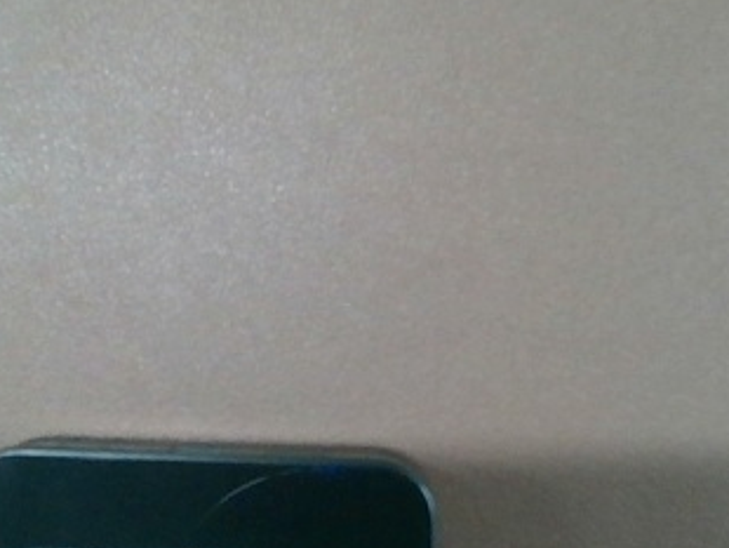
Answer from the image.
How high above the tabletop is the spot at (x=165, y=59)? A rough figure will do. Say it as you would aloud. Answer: Zero millimetres
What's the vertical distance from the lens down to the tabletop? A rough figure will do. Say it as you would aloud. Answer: One hundred forty-seven millimetres
